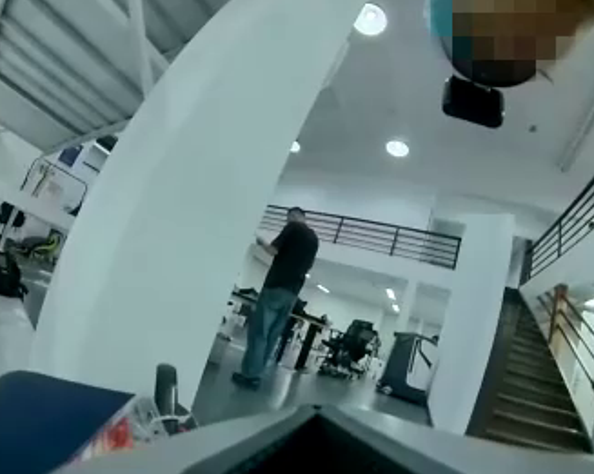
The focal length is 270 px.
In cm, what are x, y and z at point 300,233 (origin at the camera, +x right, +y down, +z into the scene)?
(2.9, -3.2, 229.3)

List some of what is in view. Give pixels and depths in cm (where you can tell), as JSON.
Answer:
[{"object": "extinguisher", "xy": [124, 431]}, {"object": "person", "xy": [277, 293], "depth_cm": 220.2}, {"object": "blue mat", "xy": [9, 449]}]

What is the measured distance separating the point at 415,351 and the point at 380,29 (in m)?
4.468

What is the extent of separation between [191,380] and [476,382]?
191.9 centimetres

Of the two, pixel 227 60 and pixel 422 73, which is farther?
pixel 422 73

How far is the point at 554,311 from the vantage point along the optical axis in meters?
2.710

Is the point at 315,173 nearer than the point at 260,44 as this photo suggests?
No

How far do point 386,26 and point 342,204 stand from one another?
3.749m

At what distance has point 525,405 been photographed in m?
1.691

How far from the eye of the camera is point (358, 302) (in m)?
5.491

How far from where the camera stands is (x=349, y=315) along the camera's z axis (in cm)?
545.7

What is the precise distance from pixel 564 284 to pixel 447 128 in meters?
3.258

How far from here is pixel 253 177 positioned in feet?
1.697

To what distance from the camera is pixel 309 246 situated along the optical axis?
2308 mm

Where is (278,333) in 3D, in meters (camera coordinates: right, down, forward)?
(-0.162, 0.814, 2.233)

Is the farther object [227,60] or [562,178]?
[562,178]

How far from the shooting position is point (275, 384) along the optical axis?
2.431 m

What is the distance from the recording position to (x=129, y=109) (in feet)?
2.592
